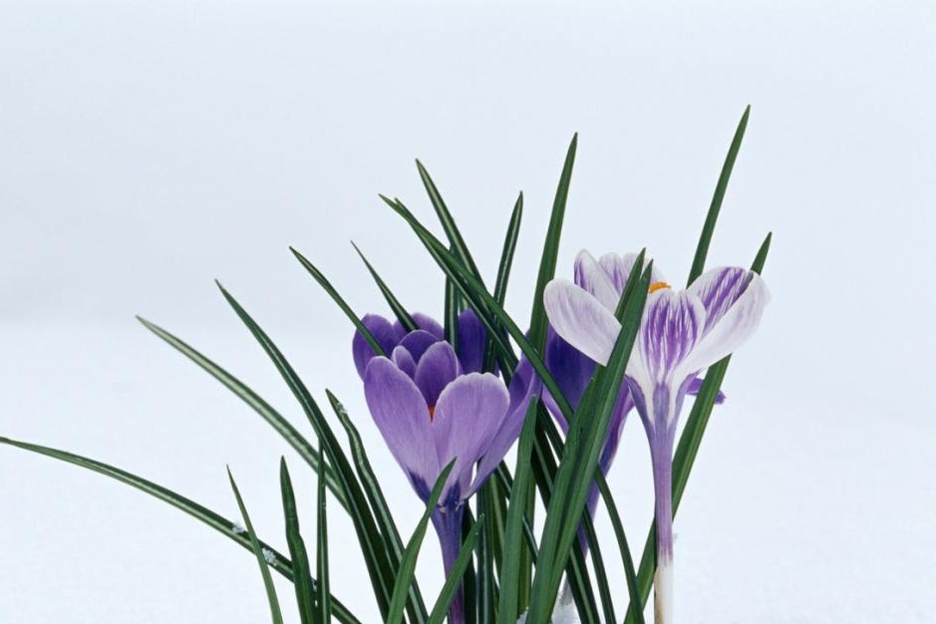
From where this photo was taken, how far away is the crocus petal @ (402, 422)? A rough figure will do. Tell me briefly. It's 19 inches away.
What's the camera depth reading for the striped petal @ (730, 327)? A rough figure will do. Tell me briefly. Close to 19 inches.
depth of the cluster of green leaves
A rough figure will do. Tell me briefly. I'd estimate 22 inches.
